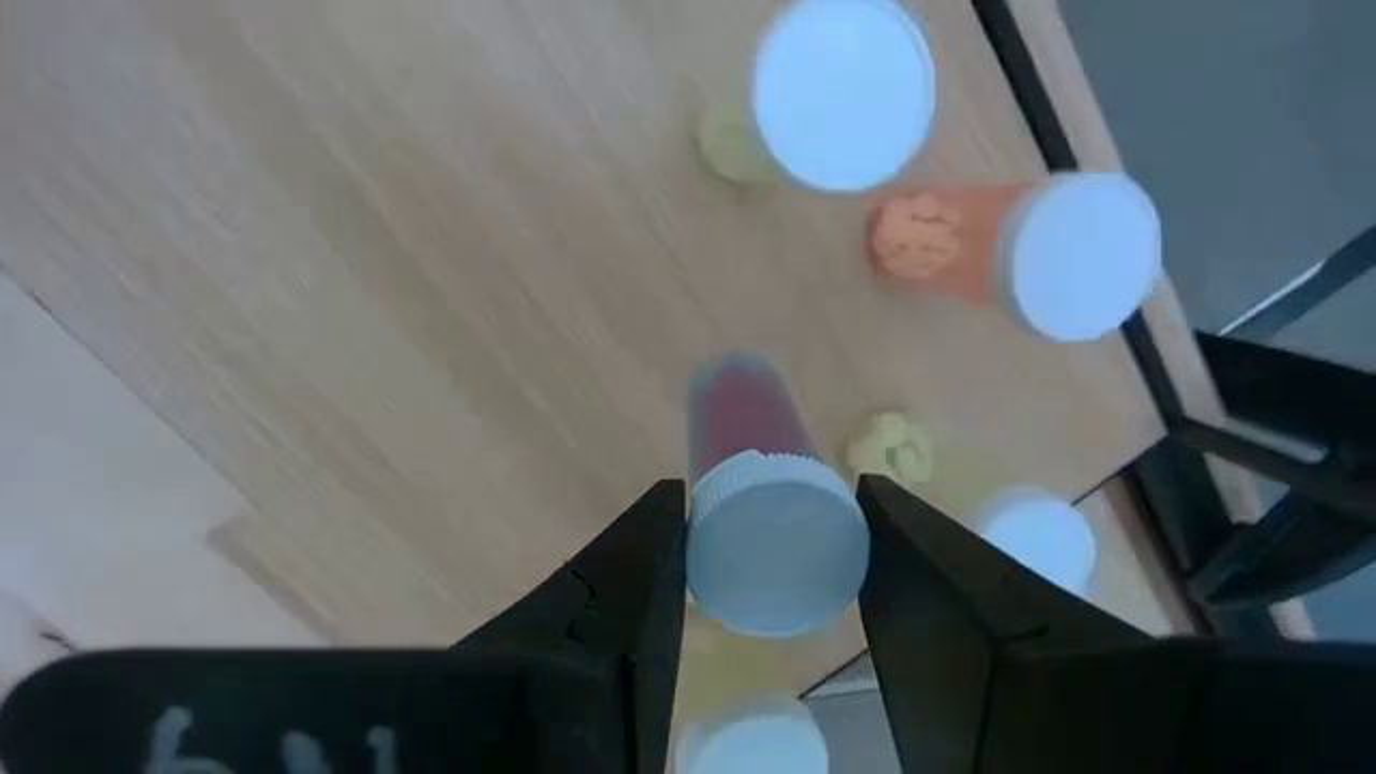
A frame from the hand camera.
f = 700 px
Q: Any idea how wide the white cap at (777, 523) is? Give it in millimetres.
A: About 24 millimeters.
